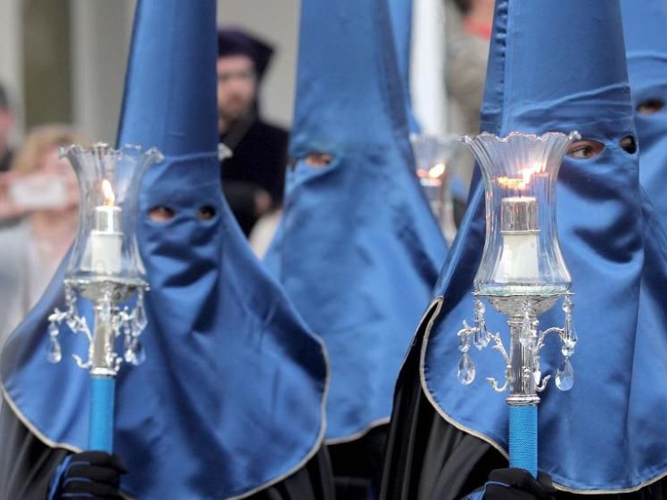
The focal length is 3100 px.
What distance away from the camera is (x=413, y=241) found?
32.2ft

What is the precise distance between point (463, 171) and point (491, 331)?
993cm

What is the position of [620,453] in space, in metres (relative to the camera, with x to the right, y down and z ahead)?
(0.66, 0.47, 7.18)

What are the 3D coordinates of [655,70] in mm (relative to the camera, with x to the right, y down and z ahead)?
(960, -534, 9231)

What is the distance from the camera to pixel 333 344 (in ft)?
31.9

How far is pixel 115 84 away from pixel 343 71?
9.09 meters

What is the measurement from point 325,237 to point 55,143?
10.2ft

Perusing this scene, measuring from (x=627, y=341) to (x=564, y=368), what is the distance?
1.16 feet

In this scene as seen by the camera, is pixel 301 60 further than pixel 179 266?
Yes

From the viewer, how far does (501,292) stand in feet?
22.2

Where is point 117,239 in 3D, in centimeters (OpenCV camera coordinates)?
(-55, -3, 789)

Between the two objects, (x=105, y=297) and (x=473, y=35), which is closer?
(x=105, y=297)

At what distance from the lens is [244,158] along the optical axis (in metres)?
15.3

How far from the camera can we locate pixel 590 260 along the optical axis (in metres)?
7.26

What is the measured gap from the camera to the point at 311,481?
8.78 meters

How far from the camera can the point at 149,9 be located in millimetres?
8984

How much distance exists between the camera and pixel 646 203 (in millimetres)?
7465

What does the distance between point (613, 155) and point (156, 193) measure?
173 centimetres

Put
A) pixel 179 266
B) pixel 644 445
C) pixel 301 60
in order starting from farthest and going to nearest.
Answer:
pixel 301 60 → pixel 179 266 → pixel 644 445

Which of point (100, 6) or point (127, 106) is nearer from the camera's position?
point (127, 106)

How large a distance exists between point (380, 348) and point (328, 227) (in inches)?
17.0

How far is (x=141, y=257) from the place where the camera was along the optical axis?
28.0 ft

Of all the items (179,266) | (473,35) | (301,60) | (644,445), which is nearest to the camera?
(644,445)
